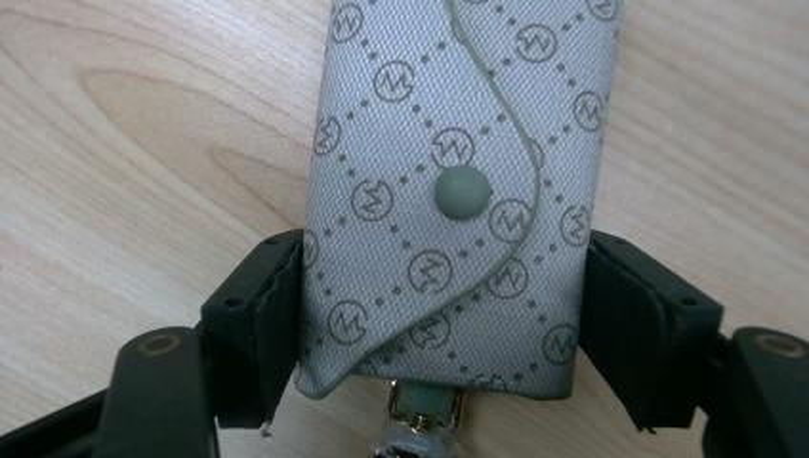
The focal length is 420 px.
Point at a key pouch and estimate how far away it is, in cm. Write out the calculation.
Location: (458, 191)
Endpoints: (311, 183), (592, 211)
Size in pixels = √((592 − 311)² + (211 − 183)²) = 282 px
True size ≈ 5.4 cm
Distance from the camera = focal length × true size / size in pixels = 420 × 5.4 / 282 = 8.0 cm
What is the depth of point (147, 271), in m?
0.109
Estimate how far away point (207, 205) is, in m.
0.108
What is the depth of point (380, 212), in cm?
7.7
